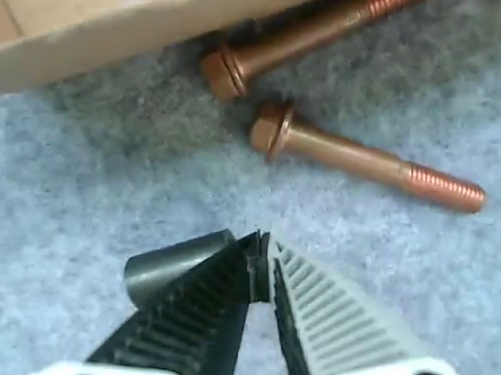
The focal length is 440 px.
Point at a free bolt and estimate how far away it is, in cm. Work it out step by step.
Pixel: (366, 162)
Opposite edges: (254, 124), (474, 183)
Apparent size = sqrt((474 - 254)^2 + (183 - 124)^2) = 228 px
Real size ≈ 7.1 cm
Distance from the camera = focal length * real size / apparent size = 440 * 7.1 / 228 = 13.7 cm
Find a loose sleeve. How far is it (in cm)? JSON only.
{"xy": [173, 266], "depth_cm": 13.4}
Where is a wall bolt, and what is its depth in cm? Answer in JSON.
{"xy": [333, 21], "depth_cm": 11.9}
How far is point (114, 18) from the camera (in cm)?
6.9
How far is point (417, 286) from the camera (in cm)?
14.7
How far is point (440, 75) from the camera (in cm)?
13.0
